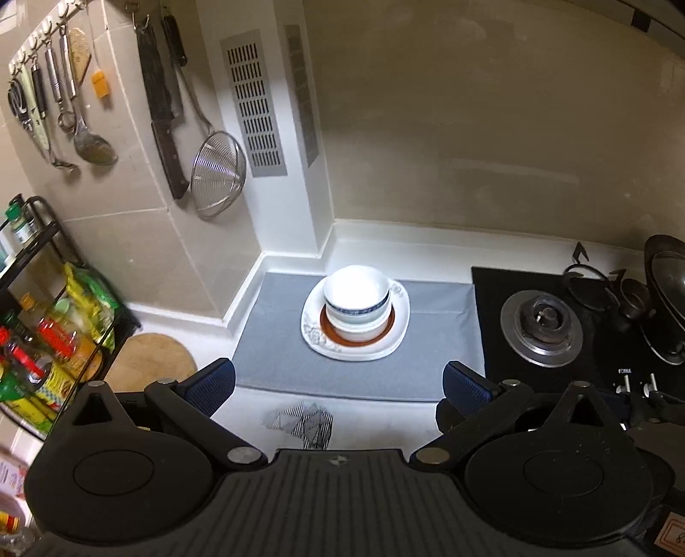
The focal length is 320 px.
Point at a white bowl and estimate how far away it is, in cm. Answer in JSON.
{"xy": [358, 288], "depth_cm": 59.7}
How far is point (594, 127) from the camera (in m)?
0.508
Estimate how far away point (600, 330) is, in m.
0.574
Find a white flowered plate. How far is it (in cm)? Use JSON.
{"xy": [320, 343], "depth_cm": 61.9}
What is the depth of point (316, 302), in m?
0.685
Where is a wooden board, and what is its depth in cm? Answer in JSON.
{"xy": [150, 356], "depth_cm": 63.6}
